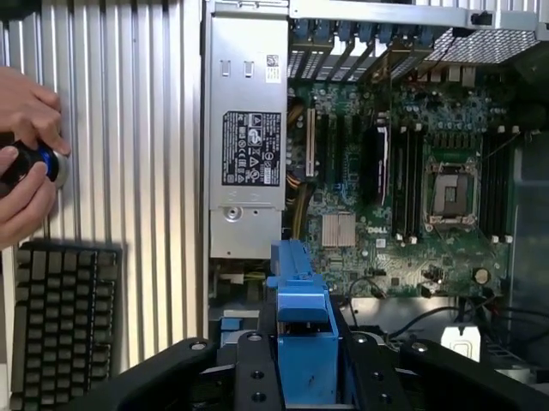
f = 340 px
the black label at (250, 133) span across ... 5 centimeters
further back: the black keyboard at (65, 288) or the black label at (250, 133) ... the black keyboard
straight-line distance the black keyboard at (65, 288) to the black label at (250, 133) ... 32 centimeters
